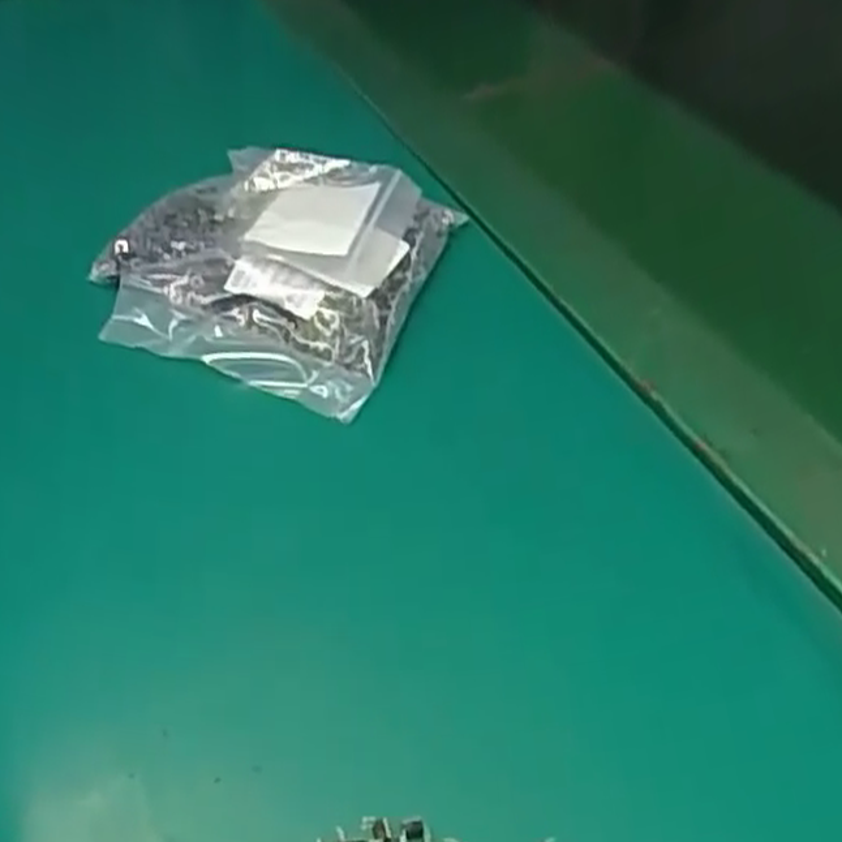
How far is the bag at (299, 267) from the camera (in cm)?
48.6
